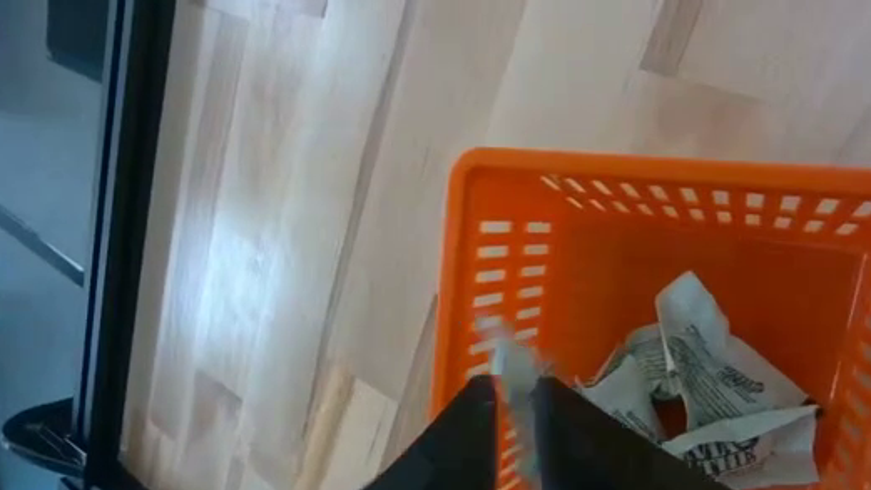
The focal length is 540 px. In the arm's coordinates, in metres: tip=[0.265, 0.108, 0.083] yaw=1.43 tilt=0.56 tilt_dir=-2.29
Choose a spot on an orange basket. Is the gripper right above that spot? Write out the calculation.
Orange basket: at (838, 256)
Going straight down, the gripper lands at: (606, 353)
Error right in the image ≈ 0.063 m
Error up in the image ≈ 0.030 m
Image right, in the arm's axes = (cos(yaw), sin(yaw)) = (cos(1.43), sin(1.43)) = (0.140, 0.990)
Image up, in the arm's axes = (-sin(yaw), cos(yaw)) = (-0.990, 0.140)
Move = error right × image right + error up × image up = 0.063 × (0.140, 0.990) + 0.030 × (-0.990, 0.140) = (-0.021, 0.067) m
Goal = tip + move = (0.265, 0.108) + (-0.021, 0.067) = (0.244, 0.175) m
Distance to move = √((-0.021)² + 0.067²) = 0.070 m
Lined up (within 0.02 m)? 0.070 ≥ 0.02, so no
